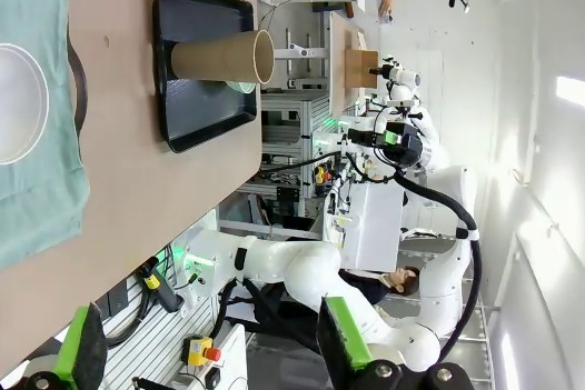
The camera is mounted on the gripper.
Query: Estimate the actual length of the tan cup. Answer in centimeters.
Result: Around 17.1 centimetres.
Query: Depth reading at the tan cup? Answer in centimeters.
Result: Around 58.7 centimetres.
